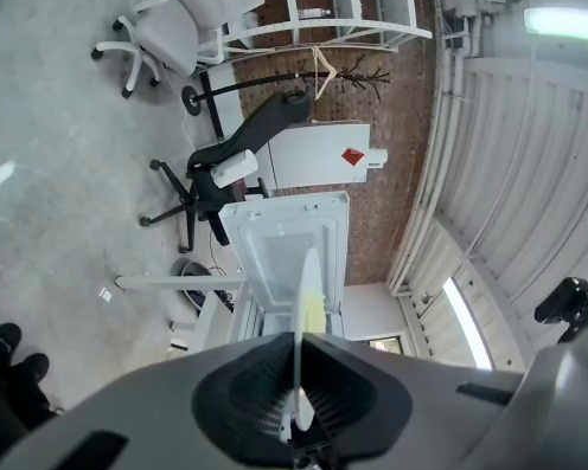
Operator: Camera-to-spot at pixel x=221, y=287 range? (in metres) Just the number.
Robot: 0.56
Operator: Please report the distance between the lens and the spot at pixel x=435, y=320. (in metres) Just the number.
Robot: 2.16
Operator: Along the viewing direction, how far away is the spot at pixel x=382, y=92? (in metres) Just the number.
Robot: 1.47
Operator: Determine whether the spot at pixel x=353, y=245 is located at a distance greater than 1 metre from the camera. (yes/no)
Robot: Yes
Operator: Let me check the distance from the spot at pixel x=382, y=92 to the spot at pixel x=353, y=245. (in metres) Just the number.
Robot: 2.12
